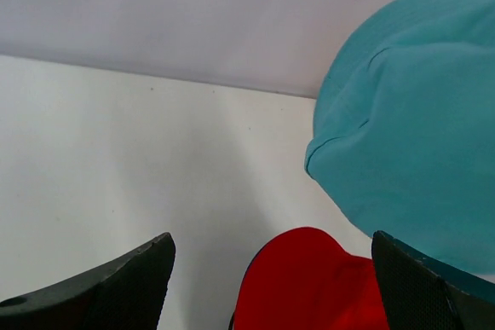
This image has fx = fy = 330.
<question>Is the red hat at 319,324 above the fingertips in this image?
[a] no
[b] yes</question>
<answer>[a]</answer>
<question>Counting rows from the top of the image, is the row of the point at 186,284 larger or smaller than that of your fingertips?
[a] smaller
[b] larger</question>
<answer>[b]</answer>
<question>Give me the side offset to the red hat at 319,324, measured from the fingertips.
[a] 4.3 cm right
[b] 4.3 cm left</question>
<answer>[a]</answer>
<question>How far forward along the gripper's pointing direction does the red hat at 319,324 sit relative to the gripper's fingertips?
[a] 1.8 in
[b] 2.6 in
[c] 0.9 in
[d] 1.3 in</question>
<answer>[c]</answer>
